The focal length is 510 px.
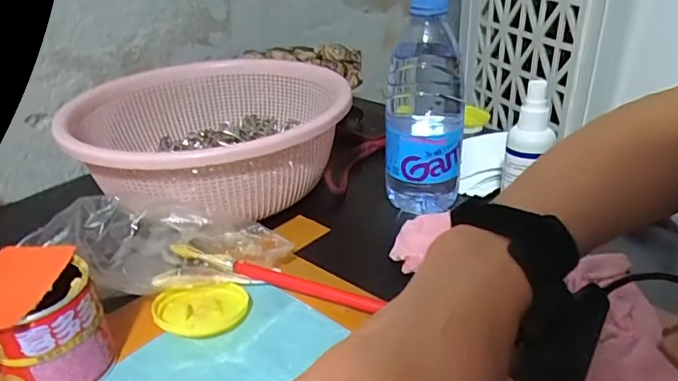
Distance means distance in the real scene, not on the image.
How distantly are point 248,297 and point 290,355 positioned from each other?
0.216ft

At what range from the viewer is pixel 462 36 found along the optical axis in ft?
3.419

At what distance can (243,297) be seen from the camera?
0.386 meters

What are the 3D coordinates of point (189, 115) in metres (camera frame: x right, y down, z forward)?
(-0.189, -0.095, 0.640)

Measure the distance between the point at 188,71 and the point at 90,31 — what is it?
114mm

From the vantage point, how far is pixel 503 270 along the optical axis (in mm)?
249

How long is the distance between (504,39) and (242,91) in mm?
489

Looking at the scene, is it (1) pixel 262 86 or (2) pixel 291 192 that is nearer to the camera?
(2) pixel 291 192

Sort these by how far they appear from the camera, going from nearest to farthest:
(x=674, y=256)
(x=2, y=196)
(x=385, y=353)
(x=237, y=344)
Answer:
1. (x=385, y=353)
2. (x=237, y=344)
3. (x=674, y=256)
4. (x=2, y=196)

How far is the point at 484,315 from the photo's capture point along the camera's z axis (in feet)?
0.770

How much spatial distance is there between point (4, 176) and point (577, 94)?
73.1 cm

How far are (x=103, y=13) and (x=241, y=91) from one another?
0.575 feet

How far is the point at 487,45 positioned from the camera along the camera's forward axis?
944mm

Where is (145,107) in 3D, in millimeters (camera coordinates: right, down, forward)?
(-229, -97, 601)

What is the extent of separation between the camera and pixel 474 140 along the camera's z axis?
0.530m

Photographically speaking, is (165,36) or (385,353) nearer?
(385,353)

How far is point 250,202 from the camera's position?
44.7cm

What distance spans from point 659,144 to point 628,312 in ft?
0.411

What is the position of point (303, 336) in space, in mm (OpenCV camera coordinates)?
(-25, 102, 354)

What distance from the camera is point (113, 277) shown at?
0.376m

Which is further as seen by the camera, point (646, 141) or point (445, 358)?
point (646, 141)

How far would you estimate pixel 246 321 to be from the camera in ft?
1.201

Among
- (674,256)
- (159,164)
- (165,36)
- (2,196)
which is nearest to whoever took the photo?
(159,164)
